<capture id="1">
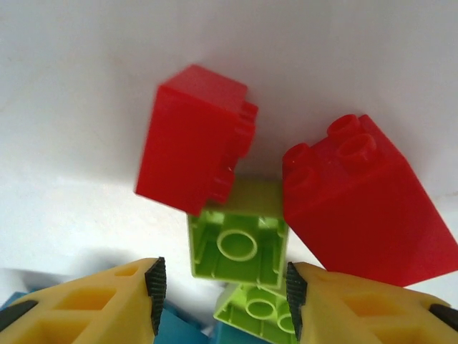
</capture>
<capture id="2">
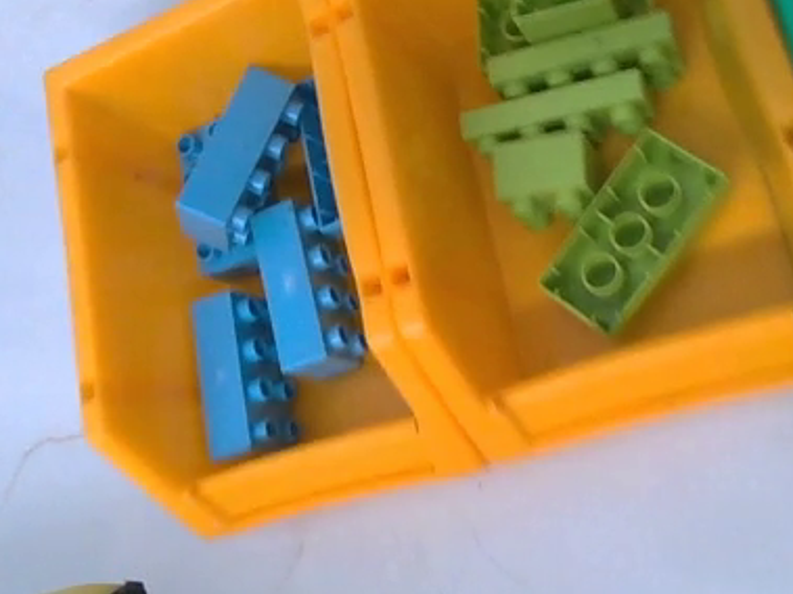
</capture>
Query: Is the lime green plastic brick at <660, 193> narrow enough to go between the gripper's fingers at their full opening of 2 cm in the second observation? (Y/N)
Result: N
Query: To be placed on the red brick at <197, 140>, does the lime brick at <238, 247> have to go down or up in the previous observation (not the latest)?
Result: up
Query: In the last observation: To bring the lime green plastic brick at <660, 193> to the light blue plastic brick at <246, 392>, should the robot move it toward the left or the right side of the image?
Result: left
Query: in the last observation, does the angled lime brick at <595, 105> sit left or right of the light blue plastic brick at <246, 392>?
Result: right
